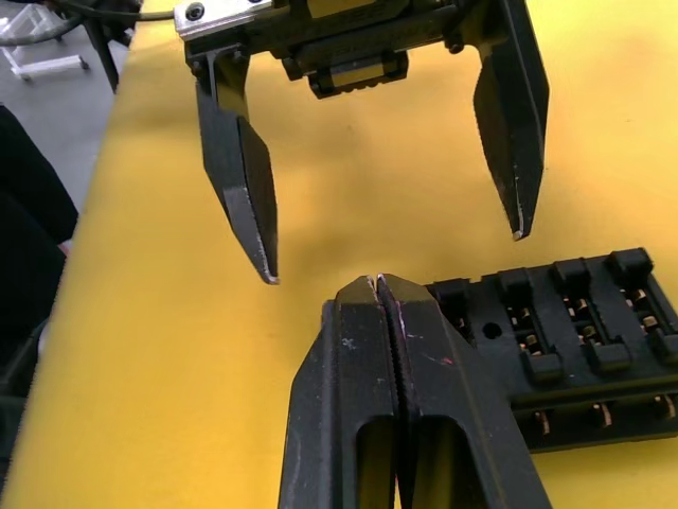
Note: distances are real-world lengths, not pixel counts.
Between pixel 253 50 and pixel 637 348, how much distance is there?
0.136 metres

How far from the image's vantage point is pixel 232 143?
115 millimetres

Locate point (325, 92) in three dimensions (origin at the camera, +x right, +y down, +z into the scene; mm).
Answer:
(-4, -55, 144)

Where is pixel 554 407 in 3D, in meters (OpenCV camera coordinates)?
(0.052, 0.037, 0.097)

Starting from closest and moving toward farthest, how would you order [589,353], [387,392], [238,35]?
[387,392]
[589,353]
[238,35]

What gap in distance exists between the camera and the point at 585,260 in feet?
0.362

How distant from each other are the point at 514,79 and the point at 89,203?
202 mm

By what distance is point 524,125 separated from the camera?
0.365 feet

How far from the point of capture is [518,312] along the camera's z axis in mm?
108

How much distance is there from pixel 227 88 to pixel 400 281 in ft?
0.270

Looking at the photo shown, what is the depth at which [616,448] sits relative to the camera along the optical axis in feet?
0.357

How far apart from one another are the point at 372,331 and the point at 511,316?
5.5cm

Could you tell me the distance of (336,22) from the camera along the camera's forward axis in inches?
4.93

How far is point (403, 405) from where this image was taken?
2.35 inches

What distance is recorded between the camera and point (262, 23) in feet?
0.411

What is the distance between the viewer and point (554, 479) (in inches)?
4.25

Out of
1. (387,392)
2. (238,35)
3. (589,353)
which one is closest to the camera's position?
(387,392)

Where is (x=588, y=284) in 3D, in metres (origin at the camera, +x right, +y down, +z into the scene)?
(0.066, 0.009, 0.107)

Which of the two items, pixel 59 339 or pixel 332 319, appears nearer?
pixel 332 319

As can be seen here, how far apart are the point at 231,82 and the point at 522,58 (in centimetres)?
8.7

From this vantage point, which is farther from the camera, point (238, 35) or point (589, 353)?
point (238, 35)

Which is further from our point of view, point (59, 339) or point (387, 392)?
point (59, 339)

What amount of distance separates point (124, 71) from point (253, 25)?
221 millimetres
